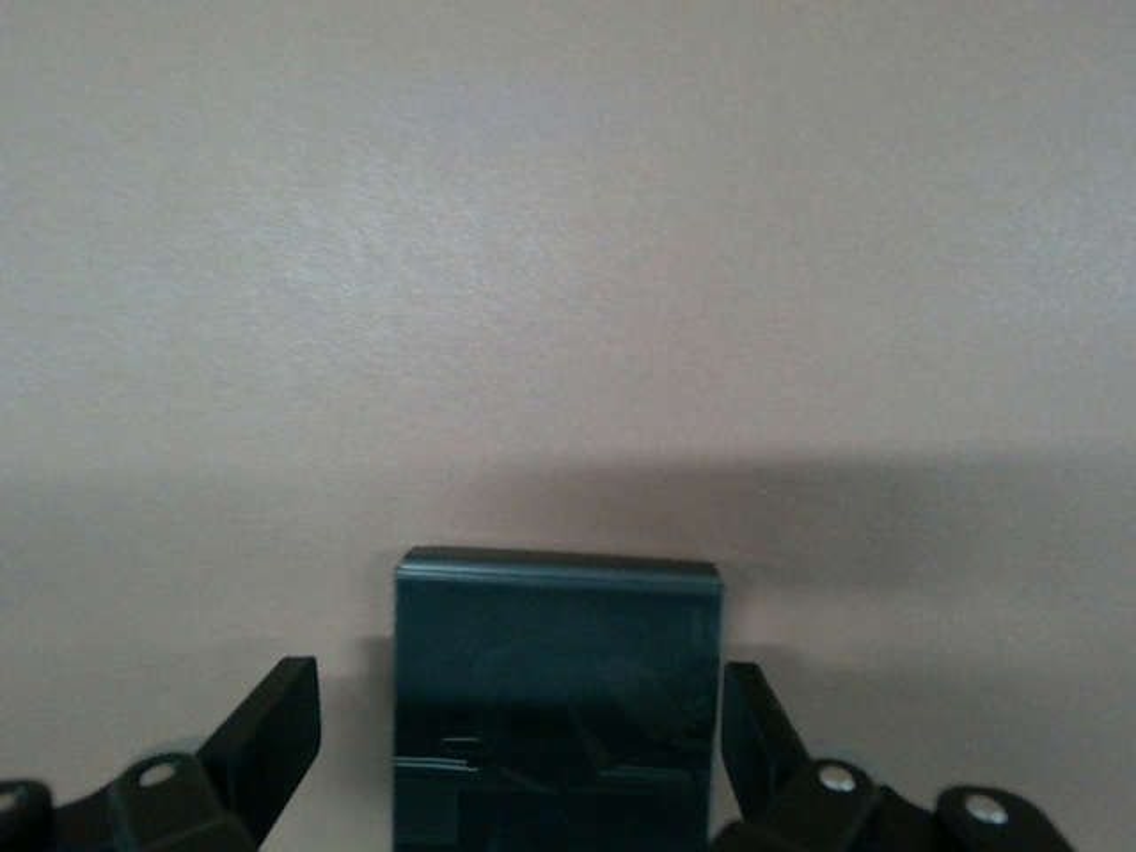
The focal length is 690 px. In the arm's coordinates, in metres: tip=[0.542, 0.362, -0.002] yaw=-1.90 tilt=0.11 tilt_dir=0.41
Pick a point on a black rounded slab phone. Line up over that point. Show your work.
Black rounded slab phone: pixel (558, 693)
Where the gripper would land: (527, 678)
Error right in the picture ≈ 0.008 m
Error up in the picture ≈ -0.001 m
Picture right, in the arm's axes = (cos(yaw), sin(yaw)) = (cos(-1.90), sin(-1.90)) = (-0.323, -0.946)
Picture up, in the arm's axes = (-sin(yaw), cos(yaw)) = (0.946, -0.323)
Move = error right * picture right + error up * picture up = 0.008 * (-0.323, -0.946) + (-0.001) * (0.946, -0.323) = (-0.004, -0.007) m
New position = tip + move = (0.542, 0.362) + (-0.004, -0.007) = (0.538, 0.355) m
Length of the move = sqrt((-0.004)^2 + (-0.007)^2) = 0.008 m
Lined up already (within 0.02 m)? 0.008 < 0.02, so yes
